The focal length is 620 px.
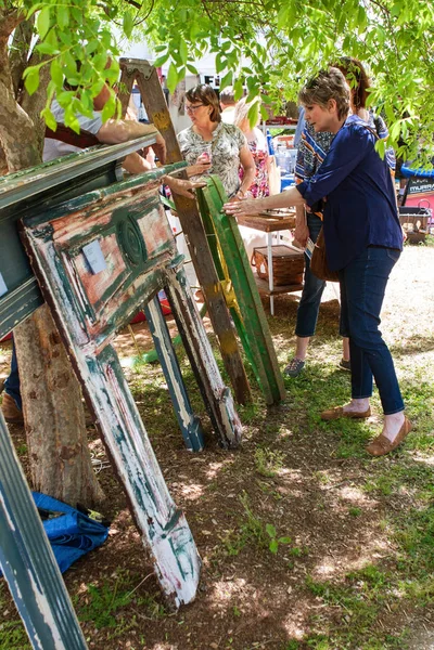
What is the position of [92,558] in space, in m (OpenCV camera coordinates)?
(-0.54, 1.01, 2.70)

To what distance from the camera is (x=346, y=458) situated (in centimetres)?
359

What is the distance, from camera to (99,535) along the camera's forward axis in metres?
2.73

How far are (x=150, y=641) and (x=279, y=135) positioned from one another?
13708mm

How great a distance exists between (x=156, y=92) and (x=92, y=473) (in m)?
2.29

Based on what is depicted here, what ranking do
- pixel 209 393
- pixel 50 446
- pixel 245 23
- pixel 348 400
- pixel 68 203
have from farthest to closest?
pixel 348 400 > pixel 209 393 > pixel 50 446 > pixel 245 23 > pixel 68 203

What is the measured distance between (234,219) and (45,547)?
2.50 metres

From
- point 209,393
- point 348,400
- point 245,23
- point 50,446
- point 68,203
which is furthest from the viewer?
point 348,400

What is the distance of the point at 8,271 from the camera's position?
1865 millimetres

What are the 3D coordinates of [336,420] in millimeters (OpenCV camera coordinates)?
(774, 620, 4020)

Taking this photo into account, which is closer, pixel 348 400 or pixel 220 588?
pixel 220 588

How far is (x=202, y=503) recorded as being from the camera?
307 centimetres

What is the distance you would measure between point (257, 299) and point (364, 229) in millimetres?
857

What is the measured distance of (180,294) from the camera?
3402 mm

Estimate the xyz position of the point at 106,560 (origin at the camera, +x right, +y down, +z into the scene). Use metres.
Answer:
(-0.47, 1.01, 2.68)

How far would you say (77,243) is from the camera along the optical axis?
2137mm

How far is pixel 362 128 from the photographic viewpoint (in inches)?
128

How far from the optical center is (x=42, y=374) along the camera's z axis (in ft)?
9.42

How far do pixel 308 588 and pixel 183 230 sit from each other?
7.53 ft

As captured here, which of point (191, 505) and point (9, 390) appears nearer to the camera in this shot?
point (191, 505)

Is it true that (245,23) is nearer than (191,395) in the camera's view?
Yes

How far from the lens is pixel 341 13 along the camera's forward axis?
214 centimetres

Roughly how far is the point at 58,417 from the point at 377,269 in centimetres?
186
